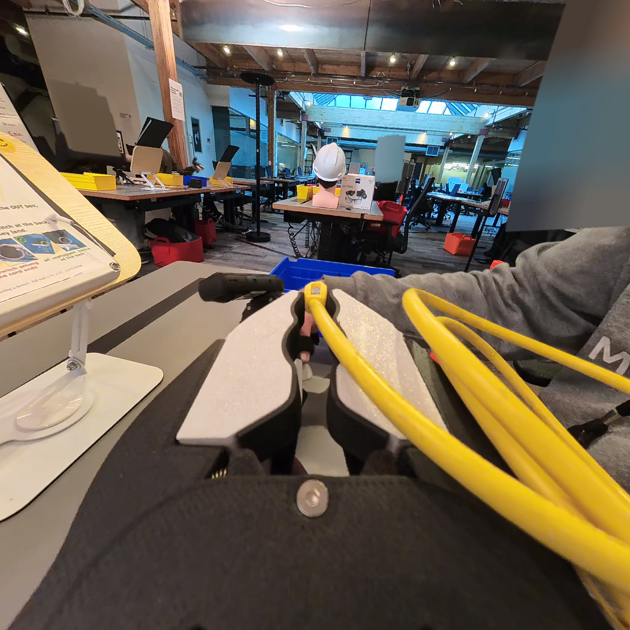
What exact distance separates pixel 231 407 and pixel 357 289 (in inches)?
13.57

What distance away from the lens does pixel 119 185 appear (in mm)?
2389

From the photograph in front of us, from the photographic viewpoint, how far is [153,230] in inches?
100.15

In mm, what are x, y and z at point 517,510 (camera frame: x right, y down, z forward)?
(34, 33, 44)

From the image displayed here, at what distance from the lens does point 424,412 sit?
6.9 cm

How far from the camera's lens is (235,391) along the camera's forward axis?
75 millimetres

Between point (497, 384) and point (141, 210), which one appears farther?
point (141, 210)

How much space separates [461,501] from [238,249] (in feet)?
12.041

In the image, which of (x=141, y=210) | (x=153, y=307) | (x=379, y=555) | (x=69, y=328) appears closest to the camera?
(x=379, y=555)

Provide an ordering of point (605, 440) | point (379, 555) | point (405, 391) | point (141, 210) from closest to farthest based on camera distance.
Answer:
point (379, 555) → point (405, 391) → point (605, 440) → point (141, 210)

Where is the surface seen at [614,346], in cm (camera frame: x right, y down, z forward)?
(30.7, 3.3, 27.1)

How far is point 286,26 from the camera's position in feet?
10.877

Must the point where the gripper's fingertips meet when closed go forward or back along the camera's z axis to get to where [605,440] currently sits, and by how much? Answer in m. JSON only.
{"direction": "forward", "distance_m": 0.099}

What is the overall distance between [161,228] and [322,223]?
1.712 m

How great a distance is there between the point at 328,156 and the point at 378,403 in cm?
185.6

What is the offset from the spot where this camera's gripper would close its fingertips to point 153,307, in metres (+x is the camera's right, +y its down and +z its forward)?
(-0.370, -0.007, 0.461)

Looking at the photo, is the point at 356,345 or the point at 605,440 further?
the point at 605,440

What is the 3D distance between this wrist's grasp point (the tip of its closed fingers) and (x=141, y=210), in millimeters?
2580

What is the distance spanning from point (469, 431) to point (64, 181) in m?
0.539

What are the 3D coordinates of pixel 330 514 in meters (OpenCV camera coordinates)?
(0.003, 0.036, 0.047)

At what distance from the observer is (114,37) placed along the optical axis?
475.4cm

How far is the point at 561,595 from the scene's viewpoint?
0.041m

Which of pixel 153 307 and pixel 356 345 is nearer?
pixel 356 345

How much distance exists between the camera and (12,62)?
4847 millimetres

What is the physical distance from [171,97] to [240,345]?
196.03 inches

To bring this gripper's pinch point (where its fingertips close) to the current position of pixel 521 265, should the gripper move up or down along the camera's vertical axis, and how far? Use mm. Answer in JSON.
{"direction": "up", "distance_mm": 62}

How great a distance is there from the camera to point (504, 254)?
9.083 ft
